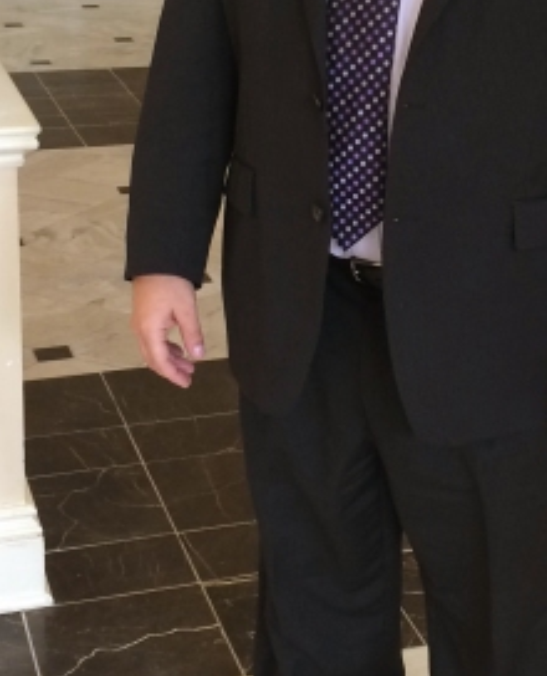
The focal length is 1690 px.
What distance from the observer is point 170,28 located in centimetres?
215

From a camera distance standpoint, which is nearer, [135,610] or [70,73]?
[135,610]

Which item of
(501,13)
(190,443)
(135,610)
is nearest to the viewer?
(501,13)

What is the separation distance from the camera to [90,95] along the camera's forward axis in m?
7.51

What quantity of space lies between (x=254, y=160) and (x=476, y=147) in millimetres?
305

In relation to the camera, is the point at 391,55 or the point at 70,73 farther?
the point at 70,73

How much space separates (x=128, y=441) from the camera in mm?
4102

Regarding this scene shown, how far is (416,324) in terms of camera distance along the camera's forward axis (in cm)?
198

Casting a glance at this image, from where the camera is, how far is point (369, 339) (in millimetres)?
2090

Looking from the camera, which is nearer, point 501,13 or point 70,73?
point 501,13

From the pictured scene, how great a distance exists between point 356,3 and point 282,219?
0.28 meters

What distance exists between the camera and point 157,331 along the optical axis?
7.27 ft

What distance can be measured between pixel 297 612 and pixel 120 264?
3.01m

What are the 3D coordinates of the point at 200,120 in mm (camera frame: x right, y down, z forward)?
(-94, -278, 2166)

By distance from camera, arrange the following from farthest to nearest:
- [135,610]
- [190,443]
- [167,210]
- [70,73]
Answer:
[70,73] → [190,443] → [135,610] → [167,210]

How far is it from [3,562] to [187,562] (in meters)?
0.39

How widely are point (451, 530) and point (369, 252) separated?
39 centimetres

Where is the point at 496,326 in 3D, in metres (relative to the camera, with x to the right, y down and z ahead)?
(0.26, -0.01, 1.99)

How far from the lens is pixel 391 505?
229 centimetres

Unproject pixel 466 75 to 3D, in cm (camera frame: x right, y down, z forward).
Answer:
(22, -29, 188)

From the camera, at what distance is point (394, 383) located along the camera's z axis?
2066 millimetres

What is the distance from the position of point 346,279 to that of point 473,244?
0.20 m

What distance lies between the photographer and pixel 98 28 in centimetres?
903
